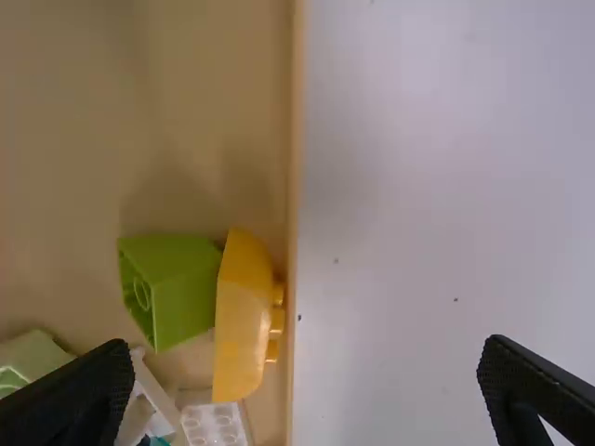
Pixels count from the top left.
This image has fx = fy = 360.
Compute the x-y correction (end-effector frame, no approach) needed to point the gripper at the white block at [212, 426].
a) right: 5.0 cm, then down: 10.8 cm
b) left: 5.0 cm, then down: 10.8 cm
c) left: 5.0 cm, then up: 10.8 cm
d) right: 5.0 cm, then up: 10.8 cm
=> b) left: 5.0 cm, then down: 10.8 cm
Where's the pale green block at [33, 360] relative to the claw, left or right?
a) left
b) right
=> a) left
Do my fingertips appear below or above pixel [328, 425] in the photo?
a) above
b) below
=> a) above
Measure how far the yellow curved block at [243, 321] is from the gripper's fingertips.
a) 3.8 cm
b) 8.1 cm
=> a) 3.8 cm
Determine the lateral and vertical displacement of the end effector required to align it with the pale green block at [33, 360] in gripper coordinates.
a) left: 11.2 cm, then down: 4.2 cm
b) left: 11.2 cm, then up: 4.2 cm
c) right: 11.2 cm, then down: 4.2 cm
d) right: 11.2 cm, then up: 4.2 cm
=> a) left: 11.2 cm, then down: 4.2 cm
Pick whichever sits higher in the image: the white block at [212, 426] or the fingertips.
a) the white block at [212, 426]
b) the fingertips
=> b) the fingertips
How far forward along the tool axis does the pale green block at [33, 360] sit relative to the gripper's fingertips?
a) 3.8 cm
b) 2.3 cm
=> a) 3.8 cm
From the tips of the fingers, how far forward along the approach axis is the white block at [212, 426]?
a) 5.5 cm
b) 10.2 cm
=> a) 5.5 cm
